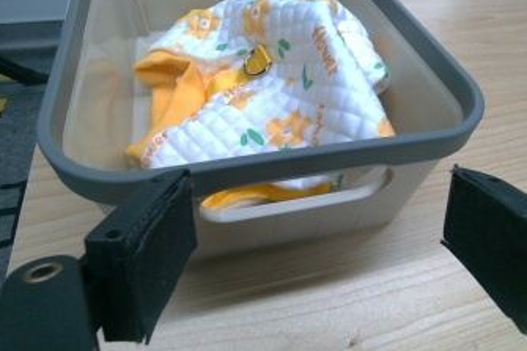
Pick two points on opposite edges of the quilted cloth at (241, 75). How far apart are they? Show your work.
Real size ~ 16.6 cm
Edge pixels: (153, 88), (379, 57)
Apparent size = sqrt((379 - 153)**2 + (88 - 57)**2) = 228 px
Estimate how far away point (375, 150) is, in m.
0.14
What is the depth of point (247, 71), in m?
0.24
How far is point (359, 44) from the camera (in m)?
0.21
